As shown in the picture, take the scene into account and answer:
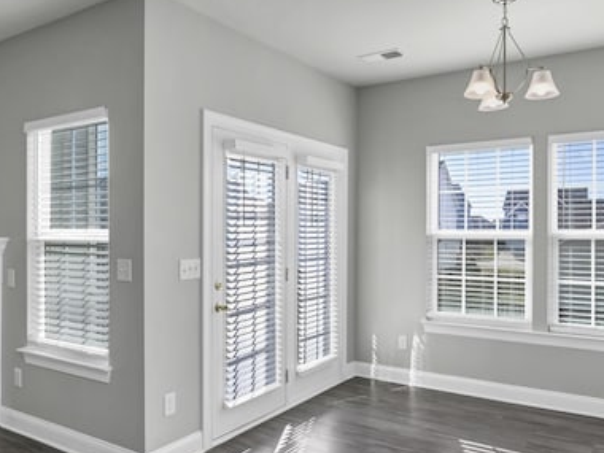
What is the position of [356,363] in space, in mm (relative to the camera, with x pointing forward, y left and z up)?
(5322, -552, -1375)

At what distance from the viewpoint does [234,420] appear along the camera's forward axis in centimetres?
372

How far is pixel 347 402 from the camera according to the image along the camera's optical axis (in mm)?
4478

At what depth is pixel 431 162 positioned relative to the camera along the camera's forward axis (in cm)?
495

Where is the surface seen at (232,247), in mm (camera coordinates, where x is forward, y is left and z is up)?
(3741, 482, -147)

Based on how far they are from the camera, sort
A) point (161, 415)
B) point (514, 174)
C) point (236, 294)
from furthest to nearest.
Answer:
point (514, 174), point (236, 294), point (161, 415)

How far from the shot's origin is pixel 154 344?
3166 millimetres

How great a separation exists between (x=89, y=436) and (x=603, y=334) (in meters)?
3.78

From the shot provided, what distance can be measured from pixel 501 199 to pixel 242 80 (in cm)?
242

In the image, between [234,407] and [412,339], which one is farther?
[412,339]

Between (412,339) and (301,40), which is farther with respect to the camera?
(412,339)

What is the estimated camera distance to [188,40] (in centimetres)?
344

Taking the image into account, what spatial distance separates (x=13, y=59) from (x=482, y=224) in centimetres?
395

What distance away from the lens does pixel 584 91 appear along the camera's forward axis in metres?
4.22

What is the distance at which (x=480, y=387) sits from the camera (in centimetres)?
462

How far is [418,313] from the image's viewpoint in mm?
4968

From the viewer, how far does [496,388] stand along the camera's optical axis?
454 centimetres

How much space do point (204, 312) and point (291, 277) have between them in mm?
1056

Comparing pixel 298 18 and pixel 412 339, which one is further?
pixel 412 339

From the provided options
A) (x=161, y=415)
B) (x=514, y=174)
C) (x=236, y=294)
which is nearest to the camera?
(x=161, y=415)

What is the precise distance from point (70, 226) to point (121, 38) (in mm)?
1279

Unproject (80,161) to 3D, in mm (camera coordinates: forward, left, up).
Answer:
(3579, 1466, 428)

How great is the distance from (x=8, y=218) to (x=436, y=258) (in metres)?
3.55
